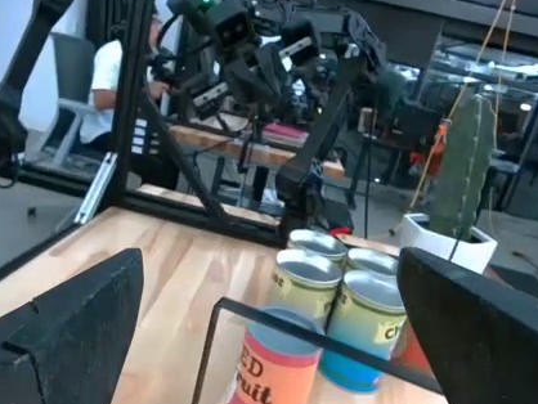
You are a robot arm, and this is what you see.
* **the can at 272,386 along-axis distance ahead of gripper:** 13.9 cm
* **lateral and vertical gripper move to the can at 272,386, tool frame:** right: 1.2 cm / down: 17.5 cm
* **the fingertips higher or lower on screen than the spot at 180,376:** higher
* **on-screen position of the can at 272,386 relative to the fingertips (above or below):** below
